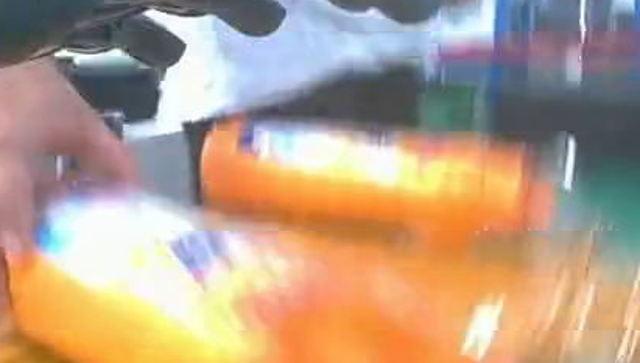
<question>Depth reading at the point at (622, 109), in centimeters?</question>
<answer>around 76.0 cm</answer>
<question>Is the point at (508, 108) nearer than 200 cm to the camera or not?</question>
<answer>yes</answer>
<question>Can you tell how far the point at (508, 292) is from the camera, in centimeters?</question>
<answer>around 40.8 cm</answer>
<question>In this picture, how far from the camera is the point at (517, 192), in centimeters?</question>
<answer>around 45.1 cm</answer>
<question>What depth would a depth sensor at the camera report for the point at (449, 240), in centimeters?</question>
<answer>around 48.0 cm</answer>
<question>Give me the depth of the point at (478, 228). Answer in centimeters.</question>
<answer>around 46.4 cm</answer>
